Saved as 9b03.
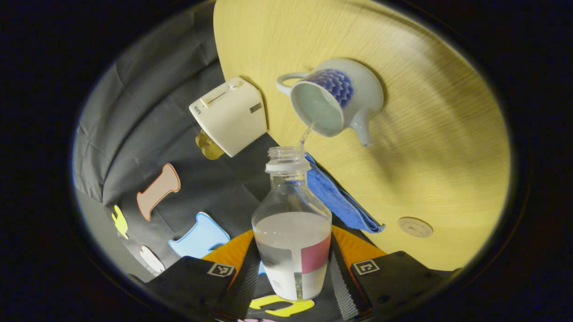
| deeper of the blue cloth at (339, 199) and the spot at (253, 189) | the spot at (253, 189) |
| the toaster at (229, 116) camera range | 293 millimeters |
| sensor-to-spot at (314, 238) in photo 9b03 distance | 84 millimeters |
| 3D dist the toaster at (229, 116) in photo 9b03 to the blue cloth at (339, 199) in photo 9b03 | 359 millimeters |
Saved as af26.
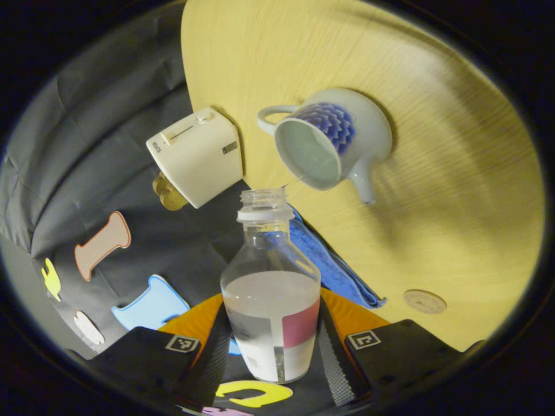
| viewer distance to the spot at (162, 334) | 56 millimeters |
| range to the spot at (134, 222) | 384 millimeters |
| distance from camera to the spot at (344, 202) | 234 millimeters |
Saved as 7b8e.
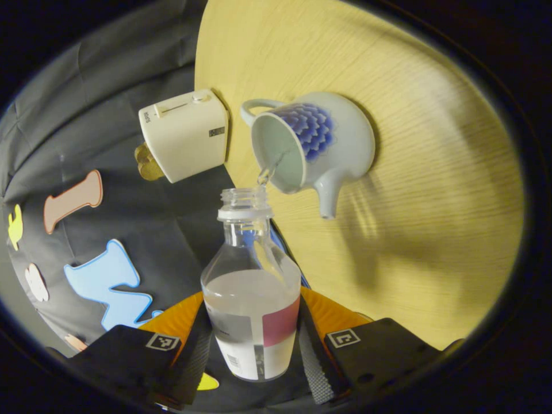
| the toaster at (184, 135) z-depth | 265 millimeters |
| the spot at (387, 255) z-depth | 166 millimeters |
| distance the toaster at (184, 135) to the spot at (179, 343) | 322 millimeters |
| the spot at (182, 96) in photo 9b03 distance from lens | 368 millimeters |
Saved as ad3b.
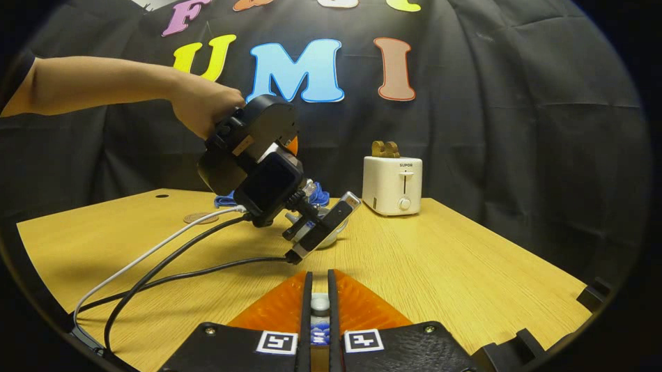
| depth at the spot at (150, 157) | 713 millimeters |
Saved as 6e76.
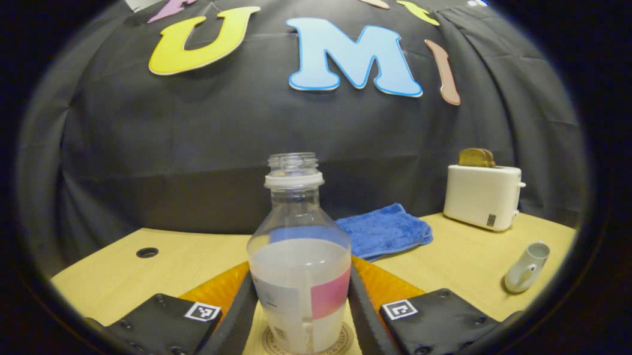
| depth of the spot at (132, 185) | 345 millimeters |
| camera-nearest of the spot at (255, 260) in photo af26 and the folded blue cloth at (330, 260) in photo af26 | the spot at (255, 260) in photo af26 |
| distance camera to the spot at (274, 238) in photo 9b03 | 84 millimeters |
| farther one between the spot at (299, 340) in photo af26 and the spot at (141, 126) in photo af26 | the spot at (141, 126) in photo af26 |
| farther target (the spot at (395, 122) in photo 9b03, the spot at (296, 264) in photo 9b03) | the spot at (395, 122) in photo 9b03 |
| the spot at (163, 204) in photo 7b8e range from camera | 425 millimeters |
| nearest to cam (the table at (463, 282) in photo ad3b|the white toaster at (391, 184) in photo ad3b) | the table |
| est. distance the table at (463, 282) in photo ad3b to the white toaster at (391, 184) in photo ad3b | 340 millimeters |
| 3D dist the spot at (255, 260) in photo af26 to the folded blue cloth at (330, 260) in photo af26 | 298 millimeters |
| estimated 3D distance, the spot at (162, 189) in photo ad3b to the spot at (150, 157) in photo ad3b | 172 millimeters |
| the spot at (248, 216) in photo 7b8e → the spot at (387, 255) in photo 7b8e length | 162 millimeters |
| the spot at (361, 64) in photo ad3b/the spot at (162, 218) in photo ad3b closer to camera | the spot at (162, 218) in photo ad3b |
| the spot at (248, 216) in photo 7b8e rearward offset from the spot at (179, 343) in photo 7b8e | 45 millimeters |
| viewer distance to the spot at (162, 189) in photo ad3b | 767 millimeters |
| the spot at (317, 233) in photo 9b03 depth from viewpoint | 86 millimeters |
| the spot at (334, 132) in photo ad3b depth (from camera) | 741 millimeters |
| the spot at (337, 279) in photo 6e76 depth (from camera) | 90 millimeters |
